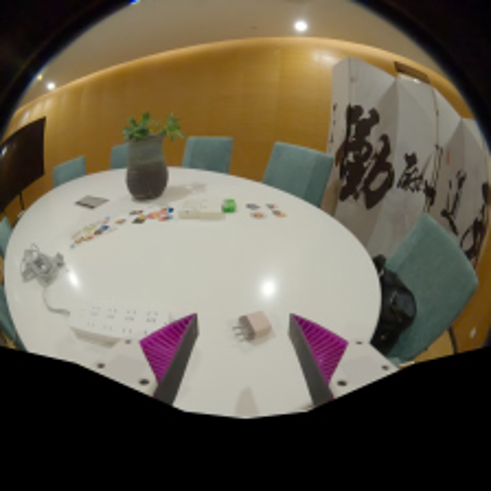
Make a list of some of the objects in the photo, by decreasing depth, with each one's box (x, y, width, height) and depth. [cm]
- teal chair: [182, 136, 50, 37]; 153.2 cm
- teal chair: [110, 142, 19, 27]; 150.8 cm
- teal chair: [263, 142, 70, 64]; 117.7 cm
- small green box: [221, 199, 16, 14]; 69.0 cm
- dark gray vase: [127, 136, 42, 63]; 67.0 cm
- white power strip: [178, 199, 46, 20]; 63.1 cm
- green plant: [123, 112, 61, 28]; 60.0 cm
- black backpack: [370, 256, 46, 99]; 49.6 cm
- white power strip: [68, 305, 103, 37]; 24.4 cm

